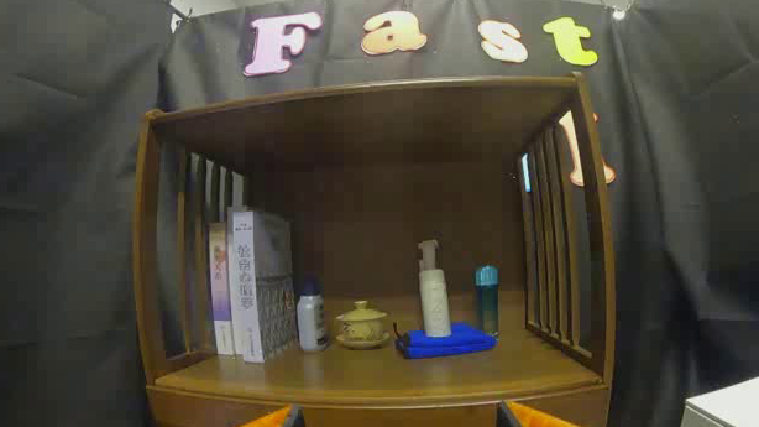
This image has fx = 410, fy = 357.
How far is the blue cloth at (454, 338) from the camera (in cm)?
62.6
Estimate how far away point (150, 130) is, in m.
0.455
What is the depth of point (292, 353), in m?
0.610
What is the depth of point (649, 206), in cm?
113.4
